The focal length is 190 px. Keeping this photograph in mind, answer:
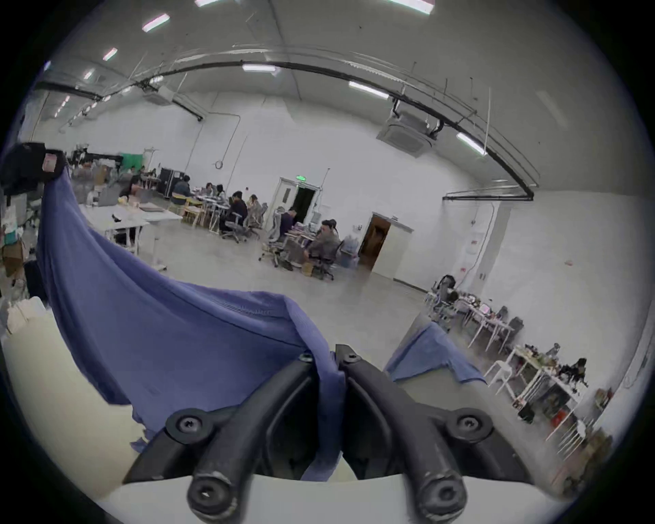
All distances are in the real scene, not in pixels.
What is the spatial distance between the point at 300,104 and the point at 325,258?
620.6cm

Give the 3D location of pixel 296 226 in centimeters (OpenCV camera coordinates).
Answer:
(-69.2, -80.2, 428.8)

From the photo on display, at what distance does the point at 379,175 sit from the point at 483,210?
4589mm

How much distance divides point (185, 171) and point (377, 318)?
9.09m

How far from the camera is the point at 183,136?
232.45 inches

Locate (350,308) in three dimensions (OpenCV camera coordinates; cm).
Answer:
(41.7, 83.9, 340.9)

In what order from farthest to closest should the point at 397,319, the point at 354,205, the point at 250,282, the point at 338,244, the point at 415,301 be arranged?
the point at 354,205 → the point at 415,301 → the point at 338,244 → the point at 397,319 → the point at 250,282

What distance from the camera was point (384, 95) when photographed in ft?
13.16

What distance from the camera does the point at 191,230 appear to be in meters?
3.92

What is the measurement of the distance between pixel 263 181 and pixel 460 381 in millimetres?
7454

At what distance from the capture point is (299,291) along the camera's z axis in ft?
10.83

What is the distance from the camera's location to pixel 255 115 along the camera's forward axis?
587.5cm

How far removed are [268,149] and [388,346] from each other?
7.21m

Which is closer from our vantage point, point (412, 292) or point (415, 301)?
point (415, 301)

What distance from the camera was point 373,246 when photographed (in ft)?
23.75

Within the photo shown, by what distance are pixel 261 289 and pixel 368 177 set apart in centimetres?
556.7

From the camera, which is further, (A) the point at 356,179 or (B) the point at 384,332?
(A) the point at 356,179

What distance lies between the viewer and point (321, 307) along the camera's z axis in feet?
9.90

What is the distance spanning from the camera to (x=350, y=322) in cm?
291.6

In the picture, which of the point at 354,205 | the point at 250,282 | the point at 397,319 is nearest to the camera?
the point at 250,282

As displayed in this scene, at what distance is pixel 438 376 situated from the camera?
660 millimetres

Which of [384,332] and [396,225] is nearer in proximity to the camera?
[384,332]

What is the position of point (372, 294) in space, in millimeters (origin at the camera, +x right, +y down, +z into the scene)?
(1111, 795, 4704)
